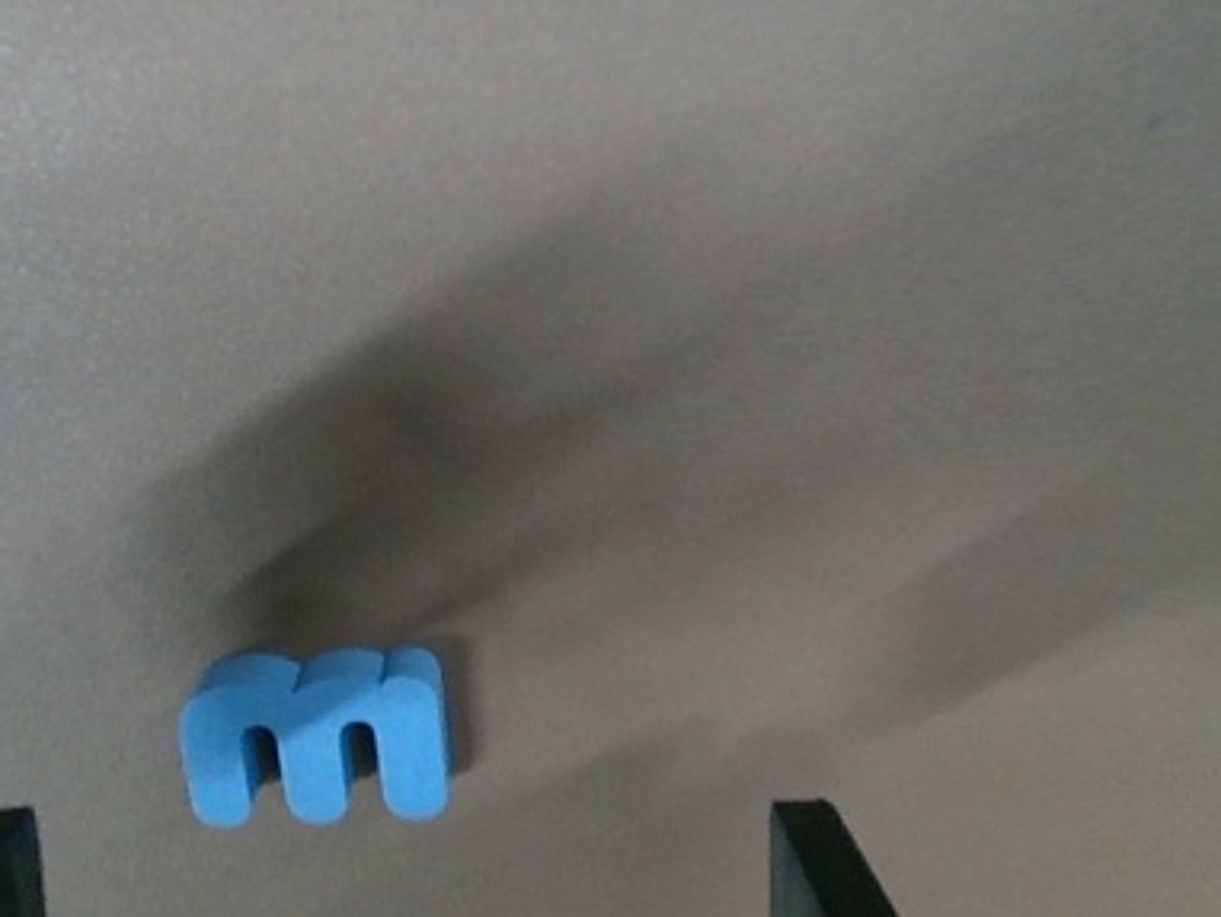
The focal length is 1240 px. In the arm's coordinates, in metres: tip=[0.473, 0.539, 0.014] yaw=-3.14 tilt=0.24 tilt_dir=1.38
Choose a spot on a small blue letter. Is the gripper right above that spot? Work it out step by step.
Small blue letter: pixel (308, 704)
Spot straight below the gripper: (413, 790)
Error right in the image ≈ -0.014 m
Error up in the image ≈ 0.013 m
Image right, in the arm's axes = (cos(yaw), sin(yaw)) = (cos(-3.14), sin(-3.14)) = (-1.000, -0.002)
Image up, in the arm's axes = (-sin(yaw), cos(yaw)) = (0.002, -1.000)
Move = error right × image right + error up × image up = -0.014 × (-1.000, -0.002) + 0.013 × (0.002, -1.000) = (0.014, -0.013) m
Target = tip + move = (0.473, 0.539) + (0.014, -0.013) = (0.487, 0.526) m
Length of the move = √(0.014² + (-0.013)²) = 0.019 m
Lined up (within 0.02 m)? 0.019 < 0.02, so yes
